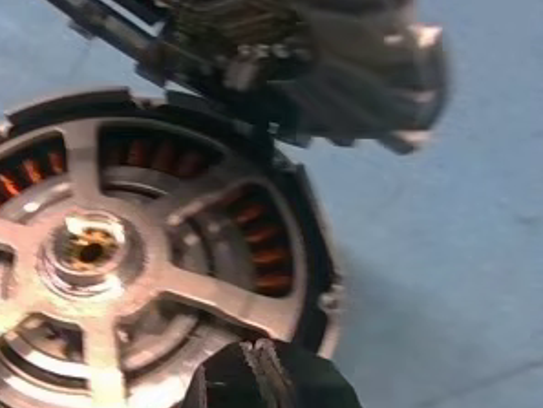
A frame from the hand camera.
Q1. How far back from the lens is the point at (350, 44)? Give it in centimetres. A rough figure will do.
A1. ~10 centimetres

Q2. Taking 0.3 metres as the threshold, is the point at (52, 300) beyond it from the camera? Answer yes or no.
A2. no

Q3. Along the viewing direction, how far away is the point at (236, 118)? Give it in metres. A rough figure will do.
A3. ~0.16 metres

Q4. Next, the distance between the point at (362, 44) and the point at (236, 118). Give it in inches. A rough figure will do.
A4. ~2 inches

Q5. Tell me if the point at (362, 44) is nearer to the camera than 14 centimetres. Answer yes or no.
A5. yes

